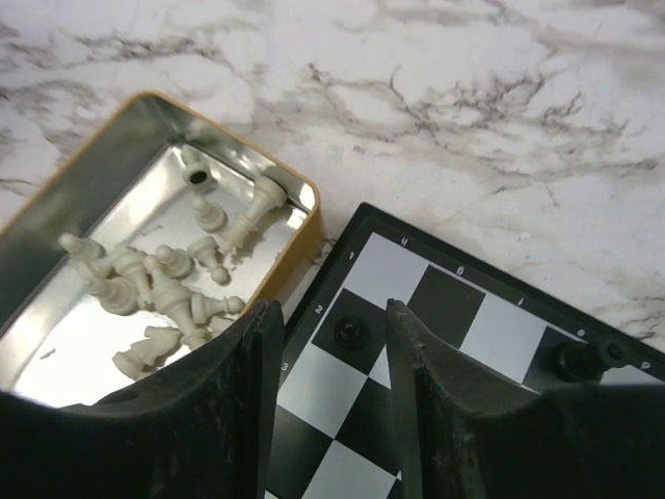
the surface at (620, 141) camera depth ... 262 mm.
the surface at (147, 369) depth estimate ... 225 mm.
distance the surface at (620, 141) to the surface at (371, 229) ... 163 mm.
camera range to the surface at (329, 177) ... 265 mm.
